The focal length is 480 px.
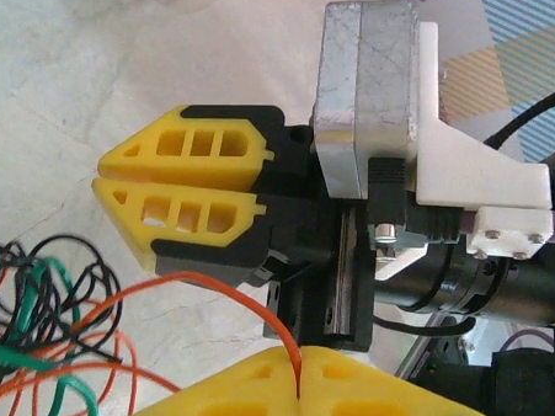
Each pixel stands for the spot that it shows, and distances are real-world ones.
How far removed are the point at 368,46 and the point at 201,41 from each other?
24.7cm

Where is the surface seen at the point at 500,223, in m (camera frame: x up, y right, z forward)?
(-0.003, 0.048, 0.102)

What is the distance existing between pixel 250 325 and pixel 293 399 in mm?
266

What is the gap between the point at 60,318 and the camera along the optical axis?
232 mm

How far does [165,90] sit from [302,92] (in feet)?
0.473

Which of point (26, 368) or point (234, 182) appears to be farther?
point (26, 368)

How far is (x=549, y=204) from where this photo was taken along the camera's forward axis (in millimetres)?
101

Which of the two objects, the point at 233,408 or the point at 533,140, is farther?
the point at 533,140

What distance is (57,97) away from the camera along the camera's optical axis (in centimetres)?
25.1

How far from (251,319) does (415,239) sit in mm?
237

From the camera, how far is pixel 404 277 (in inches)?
6.94

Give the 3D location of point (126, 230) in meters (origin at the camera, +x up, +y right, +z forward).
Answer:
(-0.008, -0.051, 0.166)

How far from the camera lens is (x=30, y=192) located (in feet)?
0.776

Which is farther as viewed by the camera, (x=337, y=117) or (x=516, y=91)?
(x=516, y=91)

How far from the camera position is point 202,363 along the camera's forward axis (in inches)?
11.77

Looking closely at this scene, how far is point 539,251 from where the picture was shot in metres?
0.163

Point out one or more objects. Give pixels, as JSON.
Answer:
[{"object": "orange cable", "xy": [223, 288]}]

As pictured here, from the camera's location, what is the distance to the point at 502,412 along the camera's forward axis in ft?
1.350
